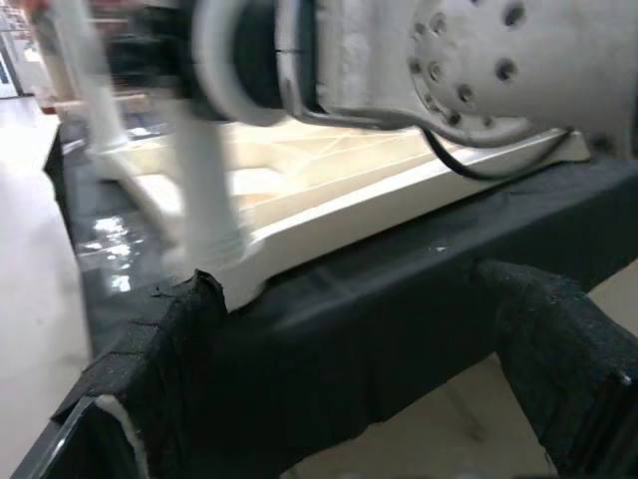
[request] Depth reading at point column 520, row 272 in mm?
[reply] 91 mm.
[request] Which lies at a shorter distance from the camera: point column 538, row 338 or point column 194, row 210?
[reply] Point column 538, row 338.
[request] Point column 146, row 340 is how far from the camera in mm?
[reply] 70 mm.
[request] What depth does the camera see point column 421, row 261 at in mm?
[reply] 280 mm.
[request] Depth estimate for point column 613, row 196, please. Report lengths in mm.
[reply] 372 mm.
